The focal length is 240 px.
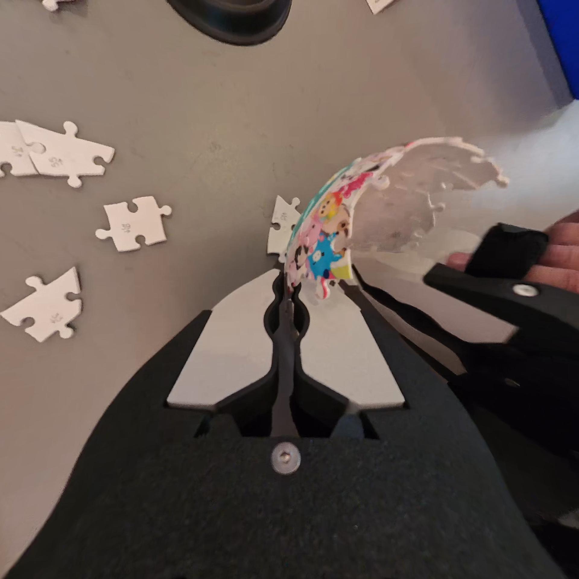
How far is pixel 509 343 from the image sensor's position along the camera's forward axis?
10.5 cm

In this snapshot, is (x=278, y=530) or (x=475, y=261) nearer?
(x=278, y=530)

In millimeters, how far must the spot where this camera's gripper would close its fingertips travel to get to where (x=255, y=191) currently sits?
67

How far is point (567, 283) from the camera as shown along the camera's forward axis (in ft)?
0.33

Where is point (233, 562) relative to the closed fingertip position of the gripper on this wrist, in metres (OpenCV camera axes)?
(-0.007, 0.052, -0.106)

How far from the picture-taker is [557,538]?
0.274ft

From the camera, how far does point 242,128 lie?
163 millimetres

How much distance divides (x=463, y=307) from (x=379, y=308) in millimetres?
53

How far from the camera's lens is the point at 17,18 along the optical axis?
12.4 cm

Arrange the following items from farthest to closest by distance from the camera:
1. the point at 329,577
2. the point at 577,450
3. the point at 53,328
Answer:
the point at 53,328, the point at 577,450, the point at 329,577

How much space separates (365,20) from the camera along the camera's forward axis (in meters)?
0.19

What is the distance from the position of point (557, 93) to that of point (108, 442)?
1.536 ft

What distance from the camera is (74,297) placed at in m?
0.14

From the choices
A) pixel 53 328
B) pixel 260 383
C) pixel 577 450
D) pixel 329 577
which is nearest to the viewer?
pixel 329 577

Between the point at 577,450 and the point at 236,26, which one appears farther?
the point at 236,26

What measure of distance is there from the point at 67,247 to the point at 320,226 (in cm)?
14.2

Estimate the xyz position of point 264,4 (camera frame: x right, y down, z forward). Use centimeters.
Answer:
(-1.6, -17.9, 15.2)

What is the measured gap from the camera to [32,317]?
0.428 feet

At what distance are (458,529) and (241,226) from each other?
6.38 inches

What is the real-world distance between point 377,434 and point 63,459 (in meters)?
0.18

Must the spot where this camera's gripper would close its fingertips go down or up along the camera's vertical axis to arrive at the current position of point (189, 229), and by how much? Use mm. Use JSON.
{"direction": "up", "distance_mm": 28}

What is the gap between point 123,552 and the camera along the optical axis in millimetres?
38

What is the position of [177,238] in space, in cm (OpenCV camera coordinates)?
(-7.1, -3.2, 15.3)

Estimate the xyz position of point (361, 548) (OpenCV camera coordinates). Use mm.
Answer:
(11, 41, 38)

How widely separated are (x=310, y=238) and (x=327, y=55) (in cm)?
17.3

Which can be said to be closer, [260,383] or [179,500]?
[179,500]

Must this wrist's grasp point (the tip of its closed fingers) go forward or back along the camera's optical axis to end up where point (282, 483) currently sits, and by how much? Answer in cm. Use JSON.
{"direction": "back", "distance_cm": 9.8}
